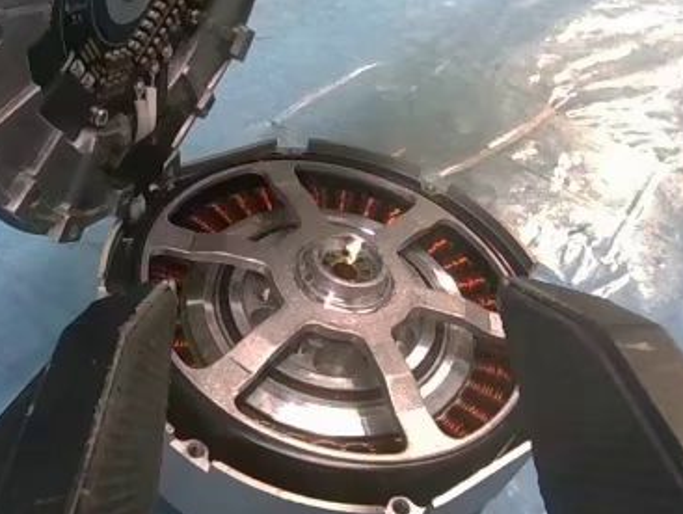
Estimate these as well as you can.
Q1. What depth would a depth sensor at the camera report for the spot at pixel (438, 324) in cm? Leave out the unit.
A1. 15.0

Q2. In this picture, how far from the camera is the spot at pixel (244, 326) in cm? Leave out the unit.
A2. 14.1

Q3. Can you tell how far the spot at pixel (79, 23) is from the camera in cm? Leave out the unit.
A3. 11.2

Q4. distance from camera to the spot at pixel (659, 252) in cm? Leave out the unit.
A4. 24.0

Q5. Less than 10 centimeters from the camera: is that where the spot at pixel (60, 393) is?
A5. Yes

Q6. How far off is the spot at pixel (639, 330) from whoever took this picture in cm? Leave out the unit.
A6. 8.2

